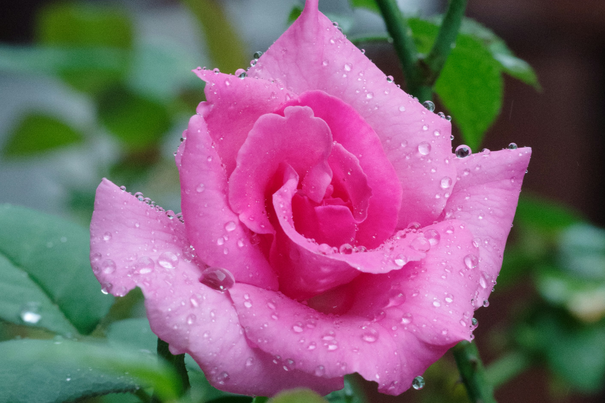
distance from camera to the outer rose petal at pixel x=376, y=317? It's roughly 33.9 cm from the lens.
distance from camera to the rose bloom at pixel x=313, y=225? It's roughly 35.2 cm from the lens.
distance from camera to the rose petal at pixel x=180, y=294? It's roughly 32.3 cm from the lens.
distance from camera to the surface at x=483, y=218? It's roughly 35.3 cm from the lens.
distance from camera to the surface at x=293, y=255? It's roughly 34.4 cm from the lens.
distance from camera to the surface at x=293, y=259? It's roughly 34.5 cm from the lens.
